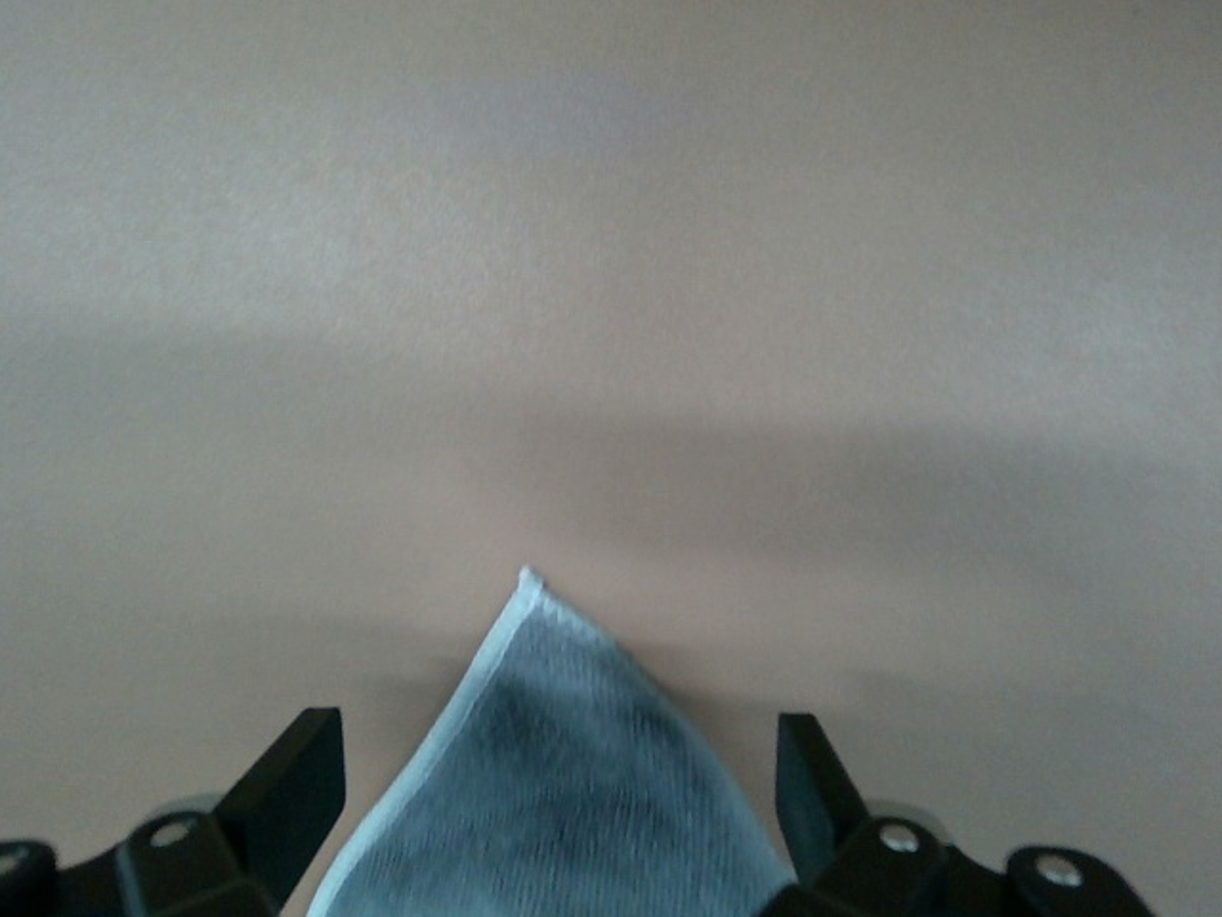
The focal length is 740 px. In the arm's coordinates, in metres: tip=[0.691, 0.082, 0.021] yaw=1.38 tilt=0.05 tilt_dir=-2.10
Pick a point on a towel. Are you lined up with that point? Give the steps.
Towel: pixel (558, 793)
Going straight down, the gripper lands at: (573, 700)
Gap right in the picture ≈ -0.004 m
Gap up in the picture ≈ -0.022 m
Picture right, in the arm's axes = (cos(yaw), sin(yaw)) = (cos(1.38), sin(1.38)) = (0.190, 0.982)
Picture up, in the arm's axes = (-sin(yaw), cos(yaw)) = (-0.982, 0.190)
Move = gap right · picture right + gap up · picture up = -0.004 · (0.190, 0.982) + (-0.022) · (-0.982, 0.190) = (0.021, -0.008) m
Target = tip + move = (0.691, 0.082) + (0.021, -0.008) = (0.712, 0.074) m
Length of the move = √(0.021² + (-0.008)²) = 0.022 m
Lined up (within 0.02 m)? 0.022 ≥ 0.02, so no
